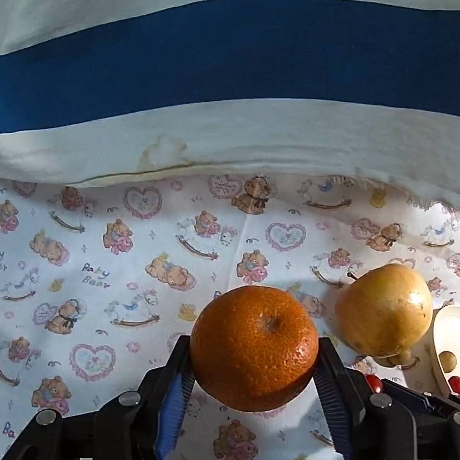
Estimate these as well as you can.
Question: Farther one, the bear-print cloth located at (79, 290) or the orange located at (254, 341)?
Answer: The bear-print cloth

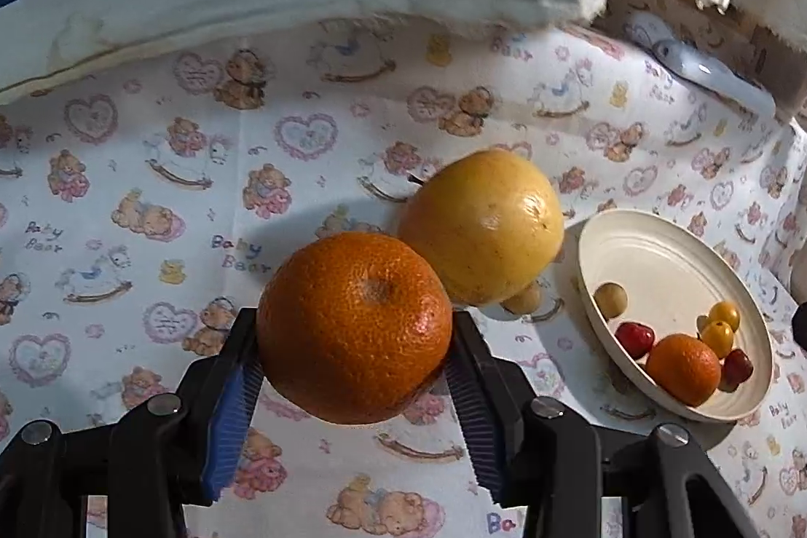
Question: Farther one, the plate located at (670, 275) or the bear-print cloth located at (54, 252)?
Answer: The plate

